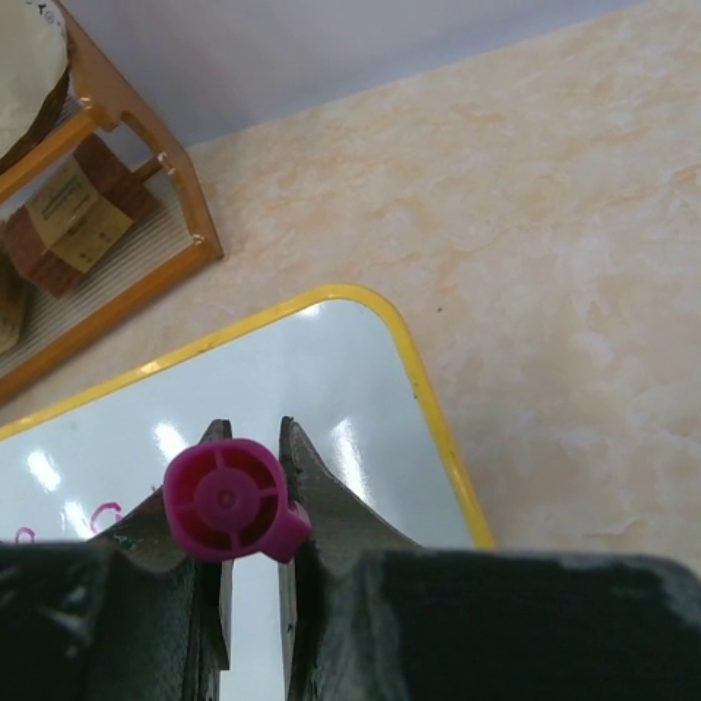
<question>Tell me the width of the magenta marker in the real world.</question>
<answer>1.6 centimeters</answer>
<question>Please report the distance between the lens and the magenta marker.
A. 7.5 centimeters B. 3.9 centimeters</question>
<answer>A. 7.5 centimeters</answer>
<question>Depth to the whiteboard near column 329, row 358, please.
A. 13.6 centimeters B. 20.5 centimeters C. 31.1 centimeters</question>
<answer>B. 20.5 centimeters</answer>
